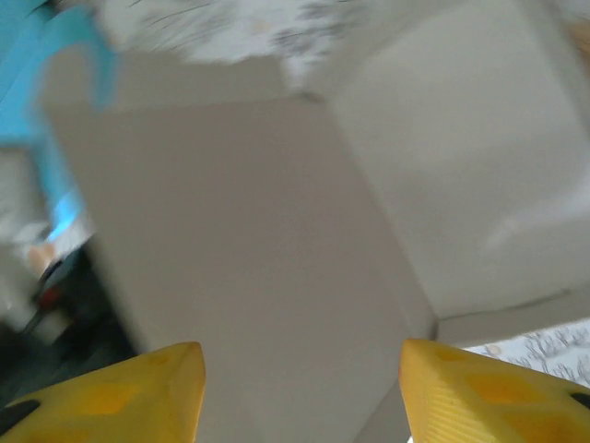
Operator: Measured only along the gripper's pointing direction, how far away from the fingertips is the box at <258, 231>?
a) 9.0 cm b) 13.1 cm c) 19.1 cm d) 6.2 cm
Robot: a
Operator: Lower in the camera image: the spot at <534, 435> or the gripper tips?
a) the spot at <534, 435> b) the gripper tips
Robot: a
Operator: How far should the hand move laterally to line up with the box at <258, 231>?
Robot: left: 2.0 cm
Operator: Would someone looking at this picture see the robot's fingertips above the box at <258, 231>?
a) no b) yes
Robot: a
